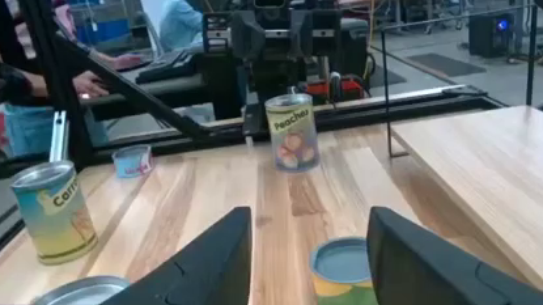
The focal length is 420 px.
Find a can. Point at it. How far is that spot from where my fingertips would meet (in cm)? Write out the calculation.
Where the fingertips would meet: pixel (312, 228), depth ≈ 10.9 cm
Can: pixel (46, 185), depth ≈ 44.6 cm
Forward = object depth − fingertip depth = 44.6 − 10.9 = 33.7 cm
Right of the fingertips ≈ -25.0 cm
Down from the fingertips ≈ 1.2 cm
Total distance = √(forward² + right² + down²) = √(33.7² + (-25.0)² + 1.2²) = 42.0 cm
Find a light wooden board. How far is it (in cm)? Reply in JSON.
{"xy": [520, 165], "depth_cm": 42.5}
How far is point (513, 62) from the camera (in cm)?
347.9
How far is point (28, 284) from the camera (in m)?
0.447
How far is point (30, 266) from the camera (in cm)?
48.0
